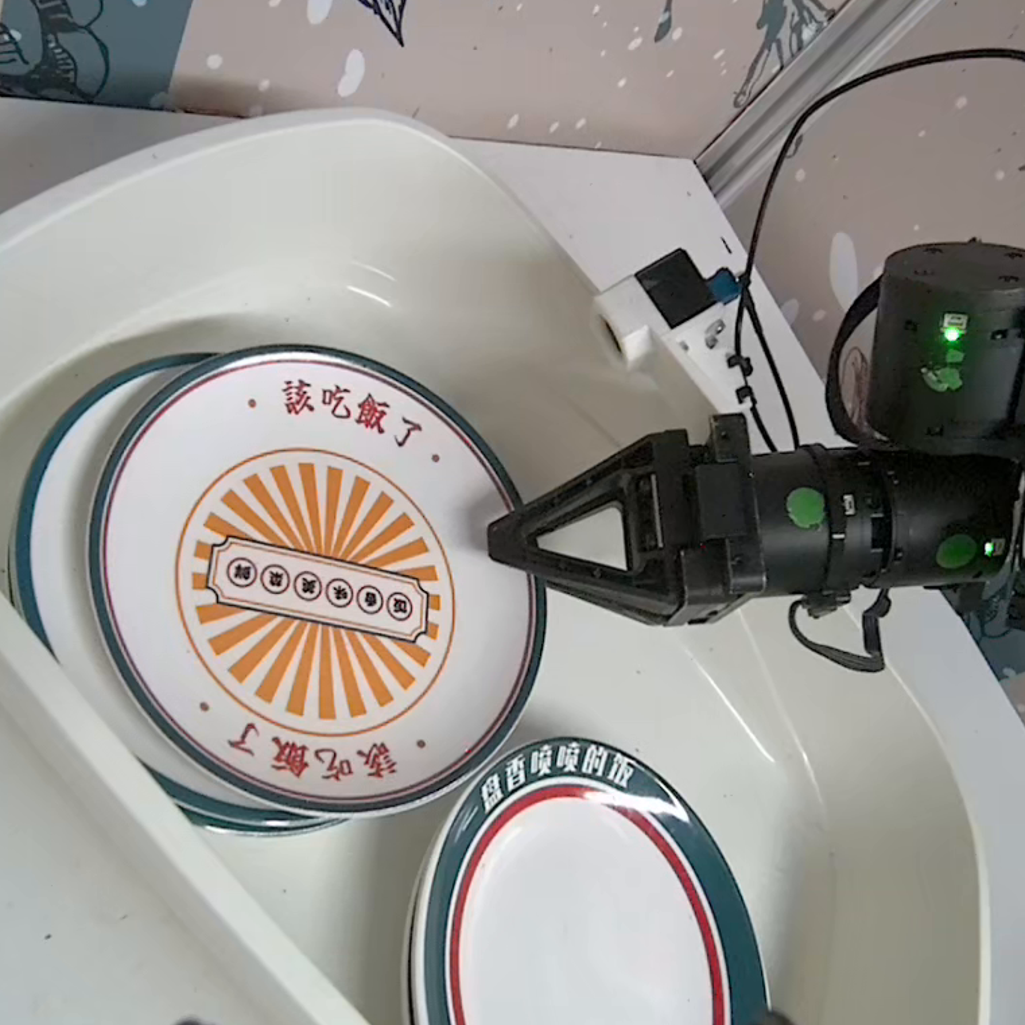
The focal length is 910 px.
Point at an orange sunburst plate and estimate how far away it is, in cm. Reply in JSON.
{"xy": [315, 590], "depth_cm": 36.7}
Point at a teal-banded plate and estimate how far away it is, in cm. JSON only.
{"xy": [587, 979], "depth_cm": 38.2}
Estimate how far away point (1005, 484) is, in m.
0.346
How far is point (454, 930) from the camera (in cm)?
34.2
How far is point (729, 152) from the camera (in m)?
0.857
